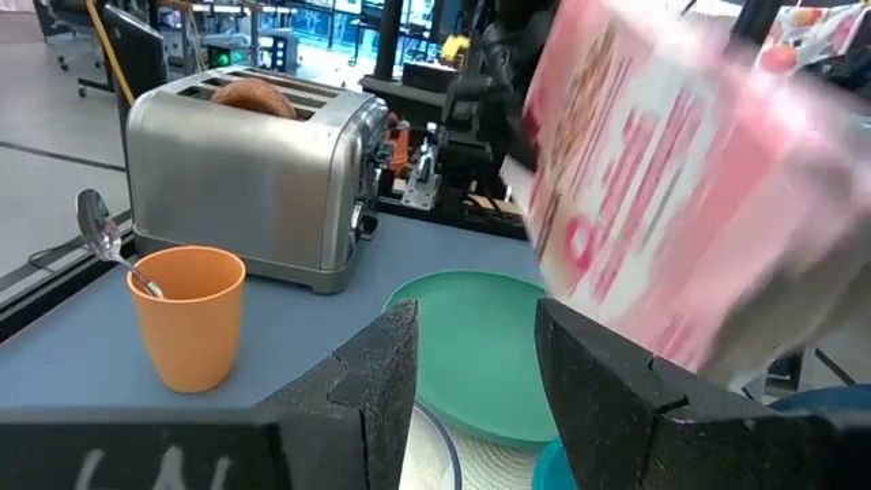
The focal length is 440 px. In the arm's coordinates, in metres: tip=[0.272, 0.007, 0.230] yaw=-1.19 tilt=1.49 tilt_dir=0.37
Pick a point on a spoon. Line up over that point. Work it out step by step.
Spoon: at (94, 223)
Spot straight below the gripper: below the image
Offset right in the image ≈ -0.230 m
Offset up in the image ≈ 0.181 m
Image right, in the arm's axes = (cos(yaw), sin(yaw)) = (cos(-1.19), sin(-1.19)) = (0.372, -0.928)
Image up, in the arm's axes = (-sin(yaw), cos(yaw)) = (0.928, 0.372)
Move = offset right * image right + offset up * image up = -0.230 * (0.372, -0.928) + 0.181 * (0.928, 0.372) = (0.082, 0.281) m
New position = tip + move = (0.272, 0.007) + (0.082, 0.281) = (0.354, 0.288) m
Distance to move = sqrt(0.082^2 + 0.281^2) = 0.293 m
Already lined up (within 0.02 m)? 0.293 >= 0.02, so no
